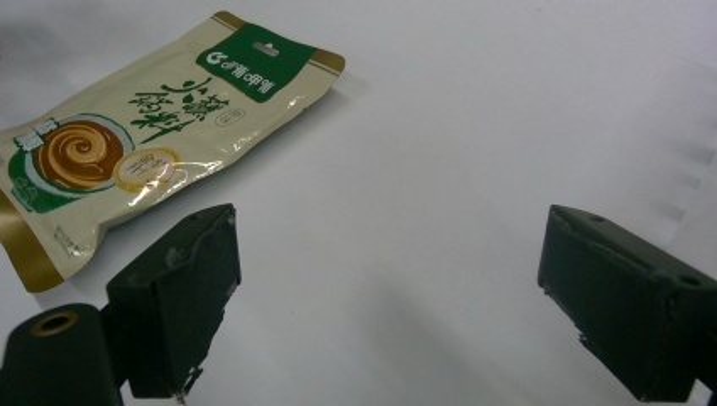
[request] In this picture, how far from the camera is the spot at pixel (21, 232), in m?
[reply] 0.159 m
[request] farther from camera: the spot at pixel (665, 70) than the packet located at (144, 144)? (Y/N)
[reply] Y
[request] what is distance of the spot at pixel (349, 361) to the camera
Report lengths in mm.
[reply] 140 mm
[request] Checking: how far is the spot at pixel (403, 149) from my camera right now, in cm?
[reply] 19.8 cm
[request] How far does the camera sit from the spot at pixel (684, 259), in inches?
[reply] 6.3 in
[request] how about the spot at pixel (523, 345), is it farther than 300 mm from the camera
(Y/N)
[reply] N
